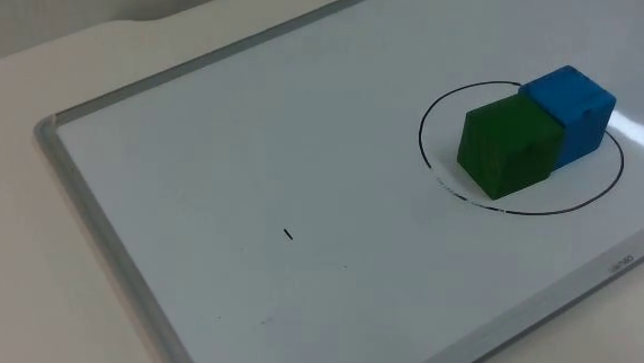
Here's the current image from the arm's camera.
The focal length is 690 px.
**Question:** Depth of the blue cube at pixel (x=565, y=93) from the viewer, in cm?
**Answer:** The blue cube at pixel (x=565, y=93) sits about 50.8 cm away.

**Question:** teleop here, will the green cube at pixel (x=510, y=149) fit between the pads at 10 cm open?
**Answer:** yep

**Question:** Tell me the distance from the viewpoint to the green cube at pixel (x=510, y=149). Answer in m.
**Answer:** I'd estimate 0.479 m.

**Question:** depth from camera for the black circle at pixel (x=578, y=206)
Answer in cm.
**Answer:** Looks like 50.5 cm.

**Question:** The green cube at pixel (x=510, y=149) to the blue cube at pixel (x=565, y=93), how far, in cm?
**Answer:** Roughly 7.3 cm.

